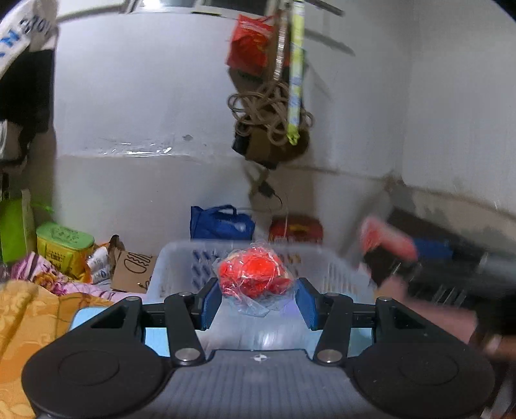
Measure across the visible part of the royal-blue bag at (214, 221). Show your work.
Real span ≈ 26.0 cm
Endpoints: (190, 221), (254, 223)
Apparent span = √((254 − 190)² + (223 − 221)²) = 64 px
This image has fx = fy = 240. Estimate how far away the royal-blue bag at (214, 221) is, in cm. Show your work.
Distance = focal length × real span / apparent span = 240 × 26.0 / 64 = 97.5 cm
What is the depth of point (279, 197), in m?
1.070
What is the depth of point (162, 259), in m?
0.304
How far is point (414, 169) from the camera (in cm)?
112.3
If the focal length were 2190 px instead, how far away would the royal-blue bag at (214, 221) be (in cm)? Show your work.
Distance = focal length × real span / apparent span = 2190 × 26.0 / 64 = 889.7 cm
